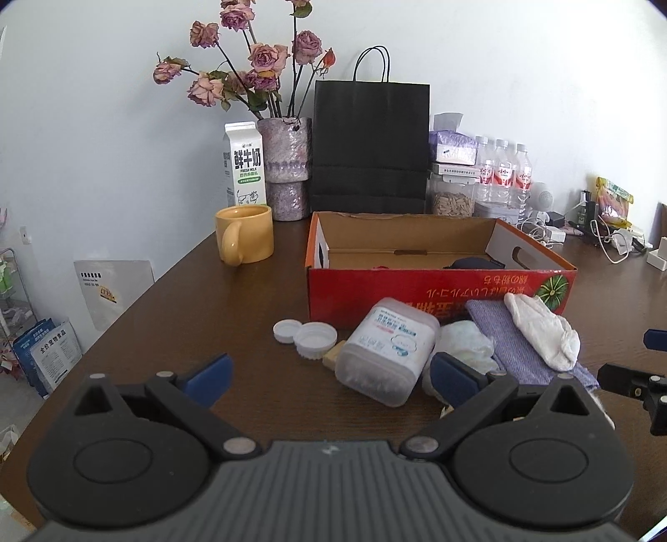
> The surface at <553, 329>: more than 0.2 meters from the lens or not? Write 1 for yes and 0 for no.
1
